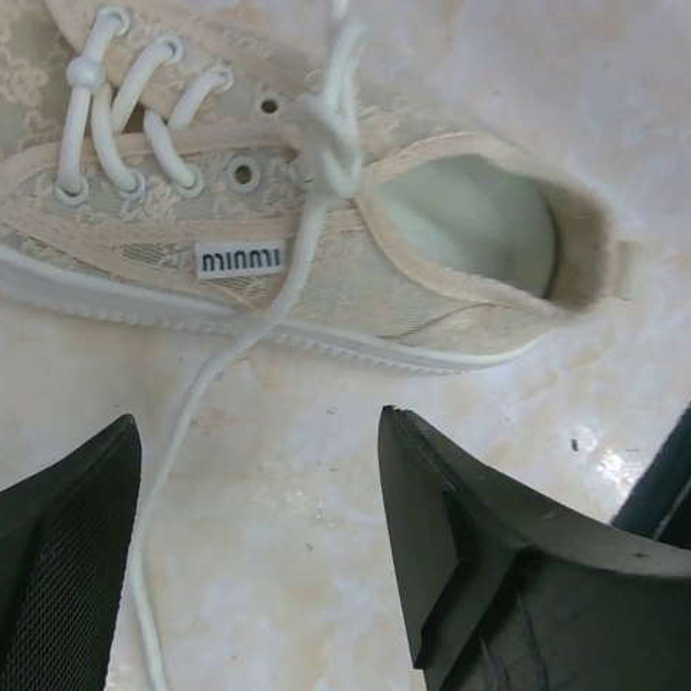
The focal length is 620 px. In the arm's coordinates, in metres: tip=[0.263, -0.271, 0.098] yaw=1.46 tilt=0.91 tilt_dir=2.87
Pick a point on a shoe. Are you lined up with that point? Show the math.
Shoe: at (102, 229)
Where the gripper would land, going straight down: (223, 402)
Gap right in the image ≈ -0.041 m
Gap up in the image ≈ 0.051 m
Image right, in the arm's axes = (cos(yaw), sin(yaw)) = (cos(1.46), sin(1.46)) = (0.111, 0.994)
Image up, in the arm's axes = (-sin(yaw), cos(yaw)) = (-0.994, 0.111)
Move = gap right × image right + gap up × image up = -0.041 × (0.111, 0.994) + 0.051 × (-0.994, 0.111) = (-0.055, -0.035) m
Target = tip + move = (0.263, -0.271) + (-0.055, -0.035) = (0.208, -0.306) m
Distance to move = √((-0.055)² + (-0.035)²) = 0.065 m
Lined up (within 0.02 m)? 0.065 ≥ 0.02, so no
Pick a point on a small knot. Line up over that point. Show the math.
Small knot: at (85, 72)
Where the gripper would land, going straight down: (223, 402)
Gap right in the image ≈ -0.045 m
Gap up in the image ≈ 0.089 m
Image right, in the arm's axes = (cos(yaw), sin(yaw)) = (cos(1.46), sin(1.46)) = (0.111, 0.994)
Image up, in the arm's axes = (-sin(yaw), cos(yaw)) = (-0.994, 0.111)
Move = gap right × image right + gap up × image up = -0.045 × (0.111, 0.994) + 0.089 × (-0.994, 0.111) = (-0.093, -0.035) m
Target = tip + move = (0.263, -0.271) + (-0.093, -0.035) = (0.170, -0.306) m
Distance to move = √((-0.093)² + (-0.035)²) = 0.099 m
Lined up to begin with (within 0.02 m)? 0.099 ≥ 0.02, so no
